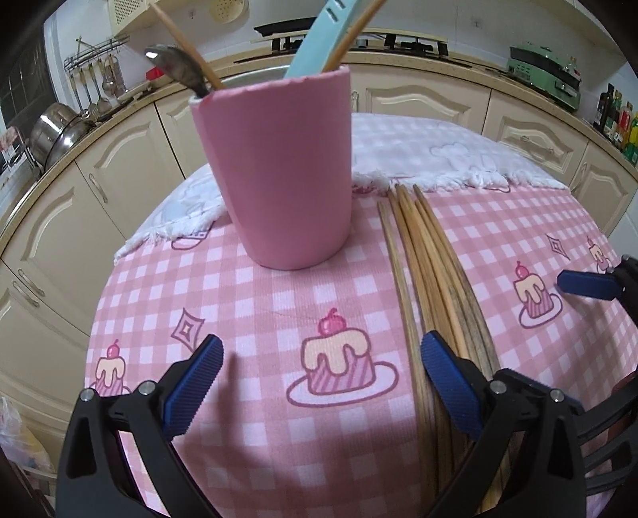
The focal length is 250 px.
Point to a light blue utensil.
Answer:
(319, 40)

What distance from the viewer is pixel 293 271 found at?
0.152 m

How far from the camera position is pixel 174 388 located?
2.66 inches

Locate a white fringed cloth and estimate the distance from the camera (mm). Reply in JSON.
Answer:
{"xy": [439, 159], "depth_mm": 220}

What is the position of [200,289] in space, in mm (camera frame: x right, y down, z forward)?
(-80, 15, 149)

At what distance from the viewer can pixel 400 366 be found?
0.368 ft

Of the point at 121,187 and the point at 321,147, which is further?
the point at 121,187

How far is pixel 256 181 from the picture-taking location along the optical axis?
0.101 metres

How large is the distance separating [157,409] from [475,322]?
0.153 meters

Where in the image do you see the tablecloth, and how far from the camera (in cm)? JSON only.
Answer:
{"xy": [247, 303], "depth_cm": 14.1}

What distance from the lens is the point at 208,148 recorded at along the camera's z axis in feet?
0.304

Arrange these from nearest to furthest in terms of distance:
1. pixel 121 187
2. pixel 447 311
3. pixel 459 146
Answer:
pixel 447 311
pixel 459 146
pixel 121 187

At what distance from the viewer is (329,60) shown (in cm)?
9.3

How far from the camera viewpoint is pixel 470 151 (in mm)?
234

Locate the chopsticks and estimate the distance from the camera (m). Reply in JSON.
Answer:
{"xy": [429, 259], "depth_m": 0.147}

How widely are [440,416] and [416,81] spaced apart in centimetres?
71.1

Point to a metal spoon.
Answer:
(180,72)

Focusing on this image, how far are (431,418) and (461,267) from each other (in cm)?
9.6

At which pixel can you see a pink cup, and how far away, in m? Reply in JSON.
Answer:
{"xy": [279, 171], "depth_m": 0.099}

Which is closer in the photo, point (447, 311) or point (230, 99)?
point (230, 99)

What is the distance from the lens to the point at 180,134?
0.806 meters

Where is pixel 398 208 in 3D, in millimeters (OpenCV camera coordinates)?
(58, -44, 176)
